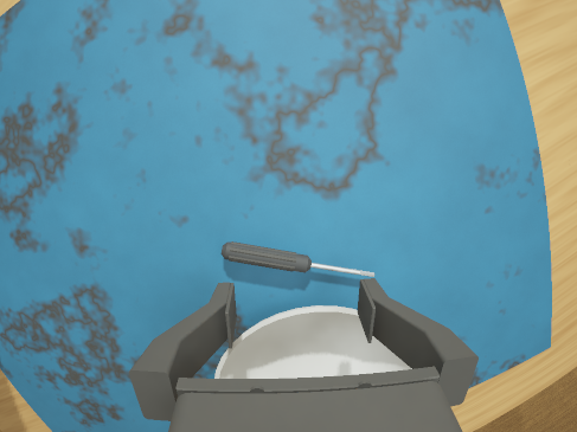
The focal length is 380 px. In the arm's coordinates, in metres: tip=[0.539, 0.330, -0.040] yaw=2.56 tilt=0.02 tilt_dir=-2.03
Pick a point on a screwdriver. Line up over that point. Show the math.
Screwdriver: at (277, 259)
Going straight down, the gripper lands at: (293, 263)
Offset right in the picture ≈ -0.009 m
Offset up in the picture ≈ 0.003 m
Picture right, in the arm's axes = (cos(yaw), sin(yaw)) = (cos(2.56), sin(2.56)) = (-0.836, 0.549)
Picture up, in the arm's axes = (-sin(yaw), cos(yaw)) = (-0.549, -0.836)
Move = offset right * picture right + offset up * picture up = -0.009 * (-0.836, 0.549) + 0.003 * (-0.549, -0.836) = (0.006, -0.007) m
New position = tip + move = (0.539, 0.330) + (0.006, -0.007) = (0.545, 0.323) m
Distance to move = sqrt(0.006^2 + (-0.007)^2) = 0.009 m
Lined up before the move (within 0.02 m)? 0.009 < 0.02, so yes
